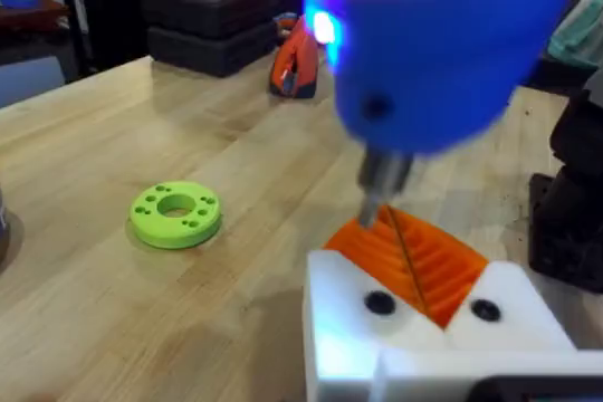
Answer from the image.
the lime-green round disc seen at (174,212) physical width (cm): 8.6
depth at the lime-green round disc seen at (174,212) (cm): 42.9
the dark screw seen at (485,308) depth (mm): 114
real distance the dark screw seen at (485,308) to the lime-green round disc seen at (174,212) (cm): 36.1
